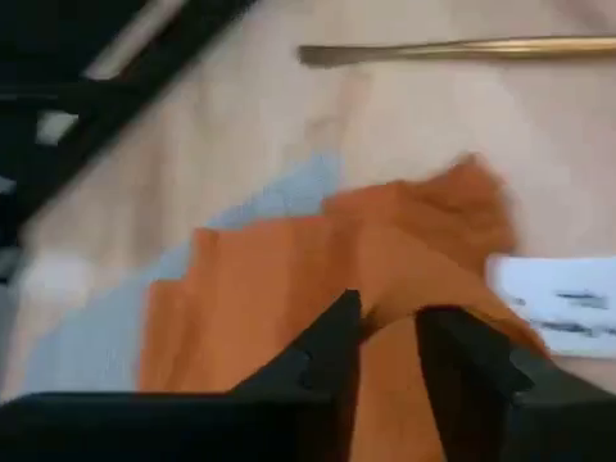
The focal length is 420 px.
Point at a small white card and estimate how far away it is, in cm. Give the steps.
Pixel: (576, 308)
Opposite edges: (576, 258), (576, 356)
Size in the image = 356 − 258 = 98 px
Real size ≈ 3.5 cm
Depth = focal length × real size / size in the image = 420 × 3.5 / 98 = 15.0 cm
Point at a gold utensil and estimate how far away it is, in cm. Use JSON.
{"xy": [487, 48], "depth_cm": 20.2}
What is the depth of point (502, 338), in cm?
7.6
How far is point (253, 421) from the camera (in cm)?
3.5
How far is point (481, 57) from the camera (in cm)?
20.5
